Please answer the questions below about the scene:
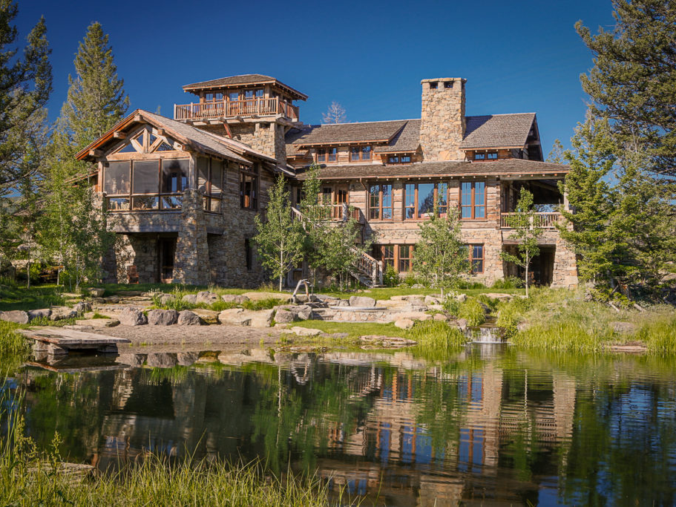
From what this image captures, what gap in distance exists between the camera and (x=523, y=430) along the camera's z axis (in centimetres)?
922

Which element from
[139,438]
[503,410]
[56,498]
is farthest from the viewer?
[503,410]

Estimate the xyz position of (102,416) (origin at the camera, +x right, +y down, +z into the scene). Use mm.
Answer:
(-3662, 2533, 9334)

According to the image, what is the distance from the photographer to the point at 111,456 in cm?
741

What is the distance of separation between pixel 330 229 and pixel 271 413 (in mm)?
18730

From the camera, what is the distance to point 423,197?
3420cm

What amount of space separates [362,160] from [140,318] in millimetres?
20726

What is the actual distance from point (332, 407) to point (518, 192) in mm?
26795

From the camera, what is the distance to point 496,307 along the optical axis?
24.9 metres

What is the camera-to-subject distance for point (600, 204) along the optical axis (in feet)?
79.1

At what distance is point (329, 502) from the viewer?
20.2 ft

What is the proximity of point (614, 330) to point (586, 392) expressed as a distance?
8341 millimetres

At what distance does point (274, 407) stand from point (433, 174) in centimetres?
2372

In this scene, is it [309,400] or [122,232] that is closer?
[309,400]

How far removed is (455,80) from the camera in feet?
118

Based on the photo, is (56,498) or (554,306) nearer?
(56,498)

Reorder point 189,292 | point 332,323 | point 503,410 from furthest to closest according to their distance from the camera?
point 189,292 → point 332,323 → point 503,410

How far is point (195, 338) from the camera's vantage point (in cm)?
1834

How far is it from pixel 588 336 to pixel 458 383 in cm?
798

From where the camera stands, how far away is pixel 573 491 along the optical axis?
267 inches

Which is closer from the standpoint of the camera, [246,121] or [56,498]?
[56,498]

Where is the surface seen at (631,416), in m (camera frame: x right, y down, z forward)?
(4.85, 2.69, 10.10)

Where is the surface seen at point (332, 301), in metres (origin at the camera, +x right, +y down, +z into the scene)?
(-0.21, 1.89, 24.16)
